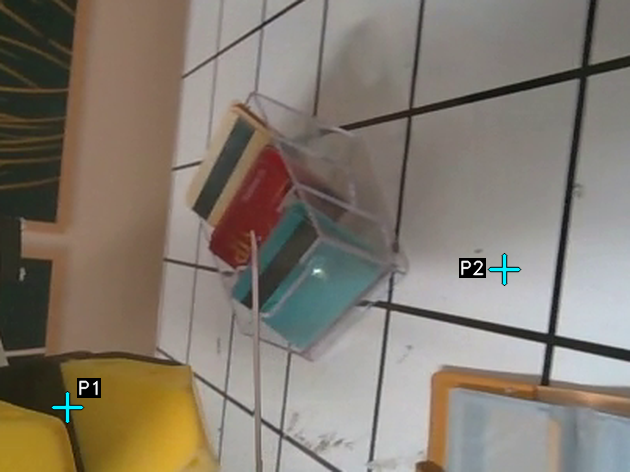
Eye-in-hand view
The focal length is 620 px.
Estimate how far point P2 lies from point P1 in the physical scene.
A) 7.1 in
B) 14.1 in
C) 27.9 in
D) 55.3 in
A

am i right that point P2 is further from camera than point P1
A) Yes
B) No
A

